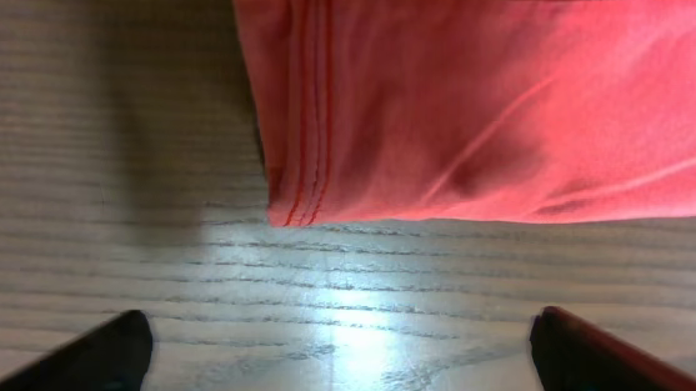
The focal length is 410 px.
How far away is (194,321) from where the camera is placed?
0.463 feet

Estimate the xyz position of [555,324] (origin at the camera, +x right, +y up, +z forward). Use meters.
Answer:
(0.044, -0.027, 0.087)

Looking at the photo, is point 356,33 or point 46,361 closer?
point 46,361

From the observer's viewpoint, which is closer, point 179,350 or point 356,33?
point 356,33

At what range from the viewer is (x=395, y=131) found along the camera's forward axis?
0.118 metres

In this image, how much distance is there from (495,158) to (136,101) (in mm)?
109

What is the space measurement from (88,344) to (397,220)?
0.094 metres

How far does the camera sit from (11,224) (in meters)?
0.124

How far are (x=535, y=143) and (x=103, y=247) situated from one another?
0.141m

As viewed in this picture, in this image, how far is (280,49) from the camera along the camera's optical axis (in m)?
0.110

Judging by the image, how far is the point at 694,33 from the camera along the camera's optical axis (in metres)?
0.121

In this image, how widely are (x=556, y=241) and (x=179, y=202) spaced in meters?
0.132

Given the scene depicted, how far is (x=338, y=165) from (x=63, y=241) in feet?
0.301

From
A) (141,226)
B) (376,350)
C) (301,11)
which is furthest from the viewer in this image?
(376,350)

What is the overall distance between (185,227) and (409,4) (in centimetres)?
9.7

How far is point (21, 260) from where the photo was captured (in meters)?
0.127

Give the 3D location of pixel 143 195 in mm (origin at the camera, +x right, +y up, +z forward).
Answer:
(-64, 0, 126)

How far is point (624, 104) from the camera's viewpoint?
127 mm

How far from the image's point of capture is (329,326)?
5.82 inches

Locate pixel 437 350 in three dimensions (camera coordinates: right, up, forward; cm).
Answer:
(3.4, -5.9, 15.7)

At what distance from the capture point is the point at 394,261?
0.469 feet

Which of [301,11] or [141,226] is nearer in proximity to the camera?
[301,11]

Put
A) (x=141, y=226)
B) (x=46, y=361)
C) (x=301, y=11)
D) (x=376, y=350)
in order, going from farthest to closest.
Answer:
(x=376, y=350) > (x=141, y=226) > (x=301, y=11) > (x=46, y=361)
